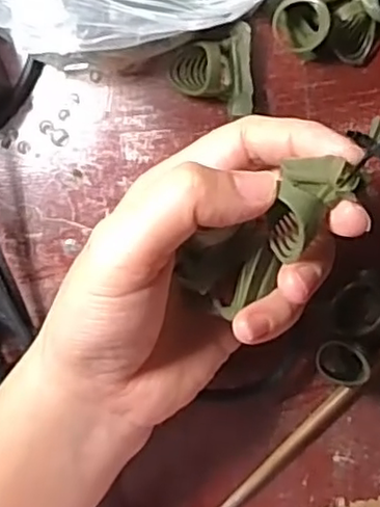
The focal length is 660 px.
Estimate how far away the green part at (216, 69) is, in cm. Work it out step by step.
Edges: (237, 22), (237, 118)
Physical size ≈ 4.3 cm
Size in pixels = 118 - 22 = 96 px
Depth = focal length * physical size / size in pixels = 660 * 4.3 / 96 = 29.6 cm
